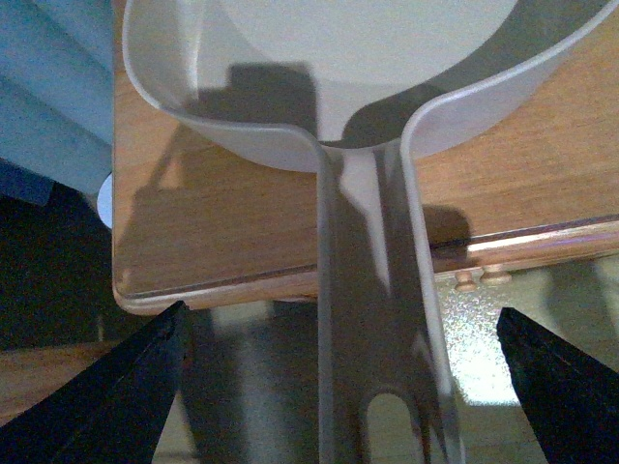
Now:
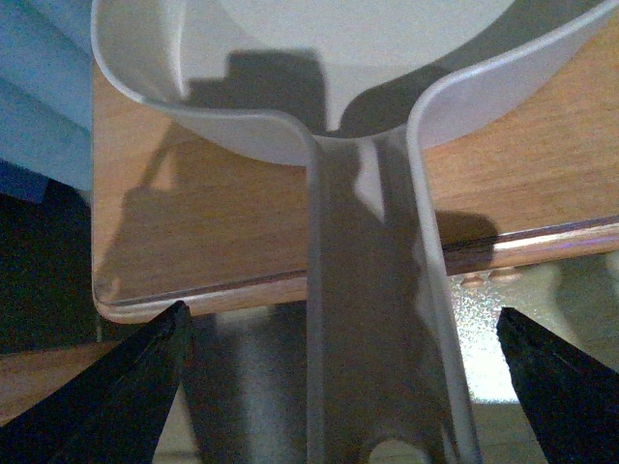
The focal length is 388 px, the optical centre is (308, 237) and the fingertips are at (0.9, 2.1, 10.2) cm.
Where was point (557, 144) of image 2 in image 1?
[535, 156]
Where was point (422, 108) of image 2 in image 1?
[414, 124]
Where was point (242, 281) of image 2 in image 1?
[252, 276]
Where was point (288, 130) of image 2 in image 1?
[301, 143]
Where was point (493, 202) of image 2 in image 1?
[478, 206]
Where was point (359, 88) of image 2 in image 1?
[358, 104]
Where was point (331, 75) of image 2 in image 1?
[332, 91]
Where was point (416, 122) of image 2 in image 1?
[409, 136]
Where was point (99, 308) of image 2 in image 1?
[119, 301]
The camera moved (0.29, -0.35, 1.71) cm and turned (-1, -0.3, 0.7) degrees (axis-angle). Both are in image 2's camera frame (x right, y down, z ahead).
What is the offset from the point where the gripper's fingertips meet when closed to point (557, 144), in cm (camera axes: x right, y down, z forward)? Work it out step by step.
Match in image 1: (535, 156)
Lens distortion: small
Corrected for the turn = (535, 156) rotated by (1, 0.3, -0.7) degrees = (538, 146)
Parallax in x = 538 - 557 = -19 px
Pixels from centre = 538 - 308 = 230 px
Depth = (focal length * move right - pixels from centre * move ahead) / parallax = (388 * 0.29 - 230 * 1.71) / (-19) = (112.52 - 393.3) / (-19) = -280.78 / (-19) = 14.8 cm
Right of the camera ~ 9.7 cm
Down from the camera ~ -3.6 cm
From the fingertips = (right, down, depth) - fingertips = (9.7, -3.6, 14.8) - (0.9, 2.1, 10.2) = (8.8, -5.7, 4.6) cm
Would closing now pinch that exact spot? no
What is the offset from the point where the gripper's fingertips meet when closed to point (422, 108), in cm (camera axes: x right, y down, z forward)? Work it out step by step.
Match in image 1: (414, 124)
Lens distortion: small
Corrected for the turn = (414, 124) rotated by (1, 0.3, -0.7) degrees = (415, 115)
Parallax in x = 415 - 422 = -7 px, too small to triangulate
Depth by eye ~ 9.5 cm
Right of the camera = (x - centre x) * depth / focal length = (422 - 308) * 9.5 / 388 = 2.8 cm
Down from the camera = (y - centre y) * depth / focal length = (108 - 237) * 9.5 / 388 = -3.2 cm
From the fingertips = (right, down, depth) - fingertips = (2.8, -3.2, 9.5) - (0.9, 2.1, 10.2) = (1.9, -5.3, -0.7) cm
Would closing now pinch that exact spot? no
